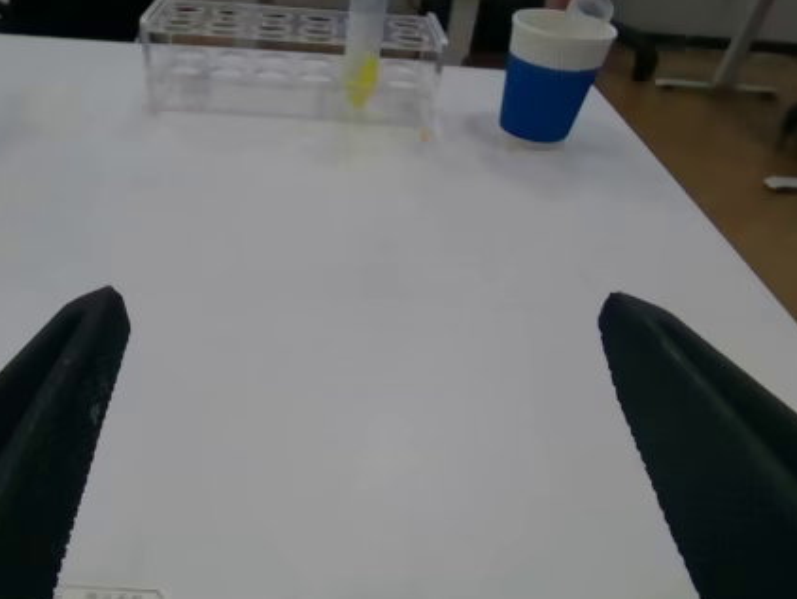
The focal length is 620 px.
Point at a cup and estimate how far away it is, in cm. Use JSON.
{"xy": [559, 48], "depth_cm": 45.6}
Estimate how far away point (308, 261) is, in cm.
37.7
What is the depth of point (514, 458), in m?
0.279
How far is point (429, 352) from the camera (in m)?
0.325
